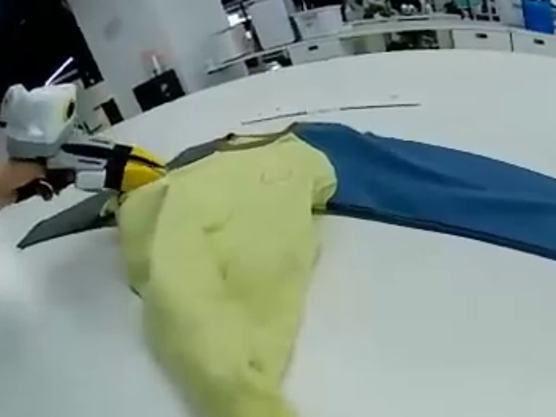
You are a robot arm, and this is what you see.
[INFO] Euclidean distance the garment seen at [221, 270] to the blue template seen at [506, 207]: 20 cm
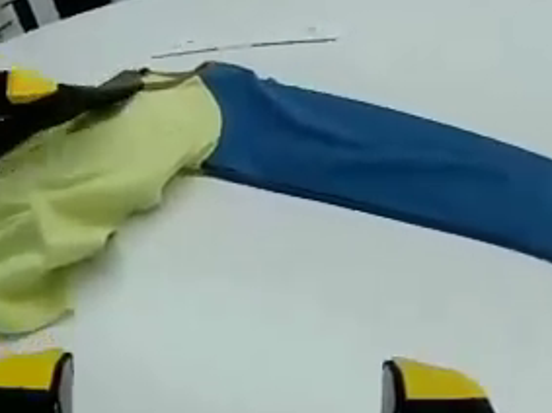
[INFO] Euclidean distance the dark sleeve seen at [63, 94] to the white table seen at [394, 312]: 33 cm
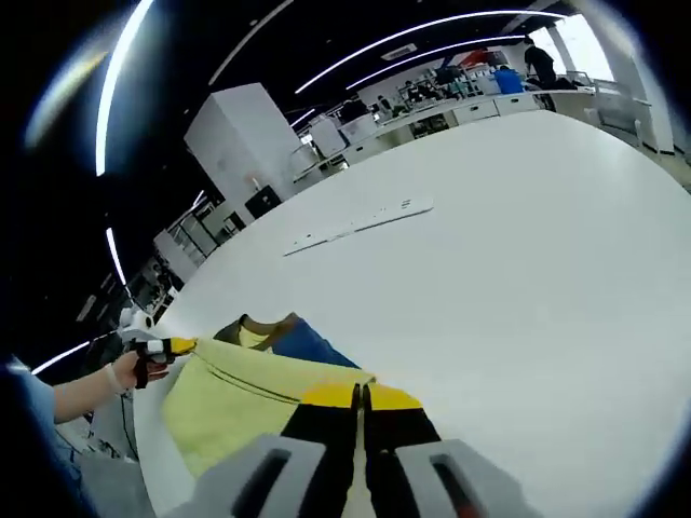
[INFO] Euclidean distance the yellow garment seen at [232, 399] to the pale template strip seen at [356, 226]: 28 cm
